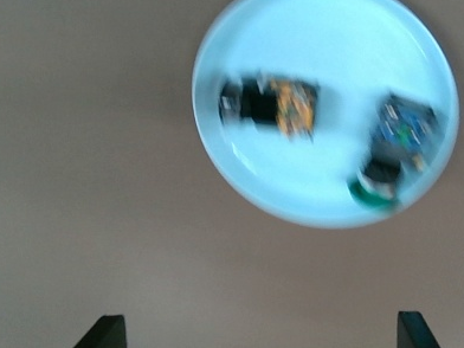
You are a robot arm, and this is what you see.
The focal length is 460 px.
<question>Sideways distance, fingertips to the plate at [314, 25]?</question>
<answer>Should be 2.4 cm to the right.</answer>
<question>Camera distance of the orange switch at [284, 104]?</question>
<answer>It's 31.0 cm away.</answer>
<question>What's the z-distance of the plate at [314, 25] from the camera?</question>
<answer>30.8 cm or so.</answer>
<question>For this frame, decide whether the end effector is aligned with the orange switch at [284, 104] to within 4 cm.</question>
<answer>No.</answer>
<question>In the wrist camera image, does the gripper need to move up or down to point straight at the plate at [314, 25]?</question>
<answer>Up, toward the plate at [314, 25].</answer>
